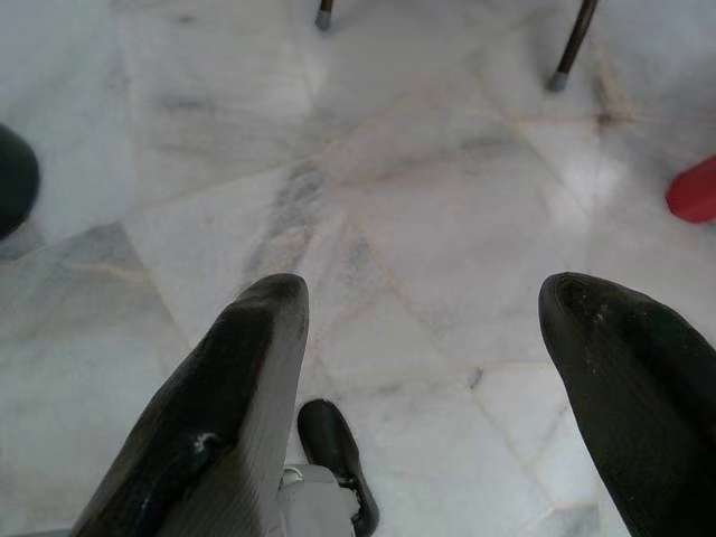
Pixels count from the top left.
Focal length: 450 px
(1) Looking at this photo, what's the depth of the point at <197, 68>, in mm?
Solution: Approximately 844 mm.
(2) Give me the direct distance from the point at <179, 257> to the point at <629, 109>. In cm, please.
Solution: Best guess: 84.2 cm.
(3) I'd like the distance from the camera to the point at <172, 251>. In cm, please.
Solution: Maybe 76.0 cm.
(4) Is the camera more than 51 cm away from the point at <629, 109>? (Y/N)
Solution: Y
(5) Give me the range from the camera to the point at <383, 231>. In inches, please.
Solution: The point at <383, 231> sits about 29.8 in away.
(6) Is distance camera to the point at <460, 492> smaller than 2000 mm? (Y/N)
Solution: Y
